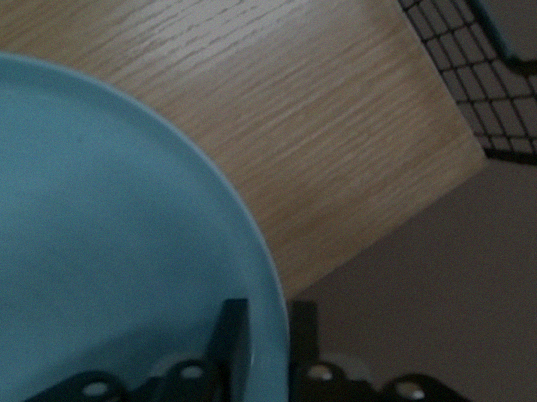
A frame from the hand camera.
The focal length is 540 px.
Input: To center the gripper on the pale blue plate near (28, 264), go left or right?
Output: Left, that's it.
